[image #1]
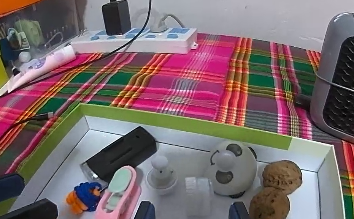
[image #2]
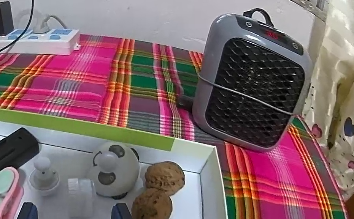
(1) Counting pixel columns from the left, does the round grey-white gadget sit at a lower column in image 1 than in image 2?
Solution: No
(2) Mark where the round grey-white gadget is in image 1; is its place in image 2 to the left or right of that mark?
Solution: Left
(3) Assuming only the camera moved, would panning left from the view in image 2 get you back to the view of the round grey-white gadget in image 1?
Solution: Yes
